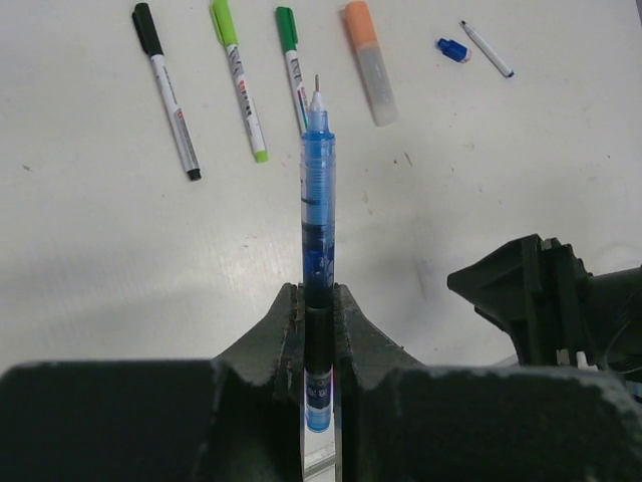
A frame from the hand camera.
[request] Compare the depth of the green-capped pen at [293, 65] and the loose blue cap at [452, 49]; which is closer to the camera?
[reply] The green-capped pen.
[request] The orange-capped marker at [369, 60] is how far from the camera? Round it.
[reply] 37 cm.
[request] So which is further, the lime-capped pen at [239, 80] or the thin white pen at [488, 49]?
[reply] The thin white pen.
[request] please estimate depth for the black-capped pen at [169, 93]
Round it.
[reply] 30 cm.
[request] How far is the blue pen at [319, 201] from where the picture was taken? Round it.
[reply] 11 cm.
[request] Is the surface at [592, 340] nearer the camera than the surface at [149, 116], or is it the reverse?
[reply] The surface at [592, 340].
